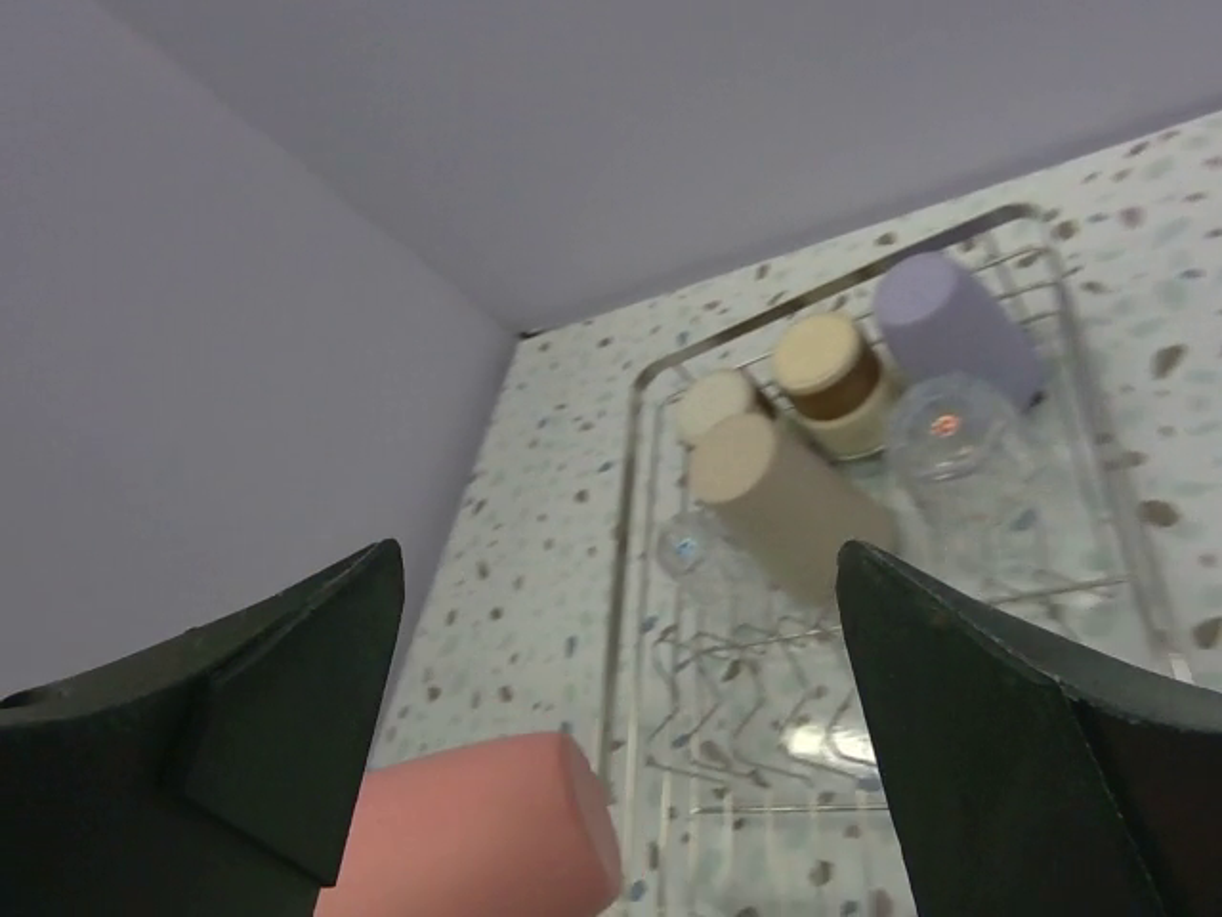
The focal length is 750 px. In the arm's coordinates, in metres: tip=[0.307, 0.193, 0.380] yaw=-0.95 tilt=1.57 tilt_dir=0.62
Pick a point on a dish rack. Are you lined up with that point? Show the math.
Dish rack: pixel (736, 755)
Spot straight below the gripper: (1103, 870)
Offset right in the picture ≈ -0.199 m
Offset up in the picture ≈ 0.100 m
Picture right, in the arm's axes = (cos(yaw), sin(yaw)) = (cos(-0.95), sin(-0.95)) = (0.582, -0.813)
Picture up, in the arm's axes = (-sin(yaw), cos(yaw)) = (0.813, 0.582)
Move = offset right × picture right + offset up × picture up = -0.199 × (0.582, -0.813) + 0.100 × (0.813, 0.582) = (-0.035, 0.220) m
New position = tip + move = (0.307, 0.193) + (-0.035, 0.220) = (0.272, 0.413) m
Distance to move = √((-0.035)² + 0.220²) = 0.223 m
Lined up (within 0.02 m)? 0.223 ≥ 0.02, so no
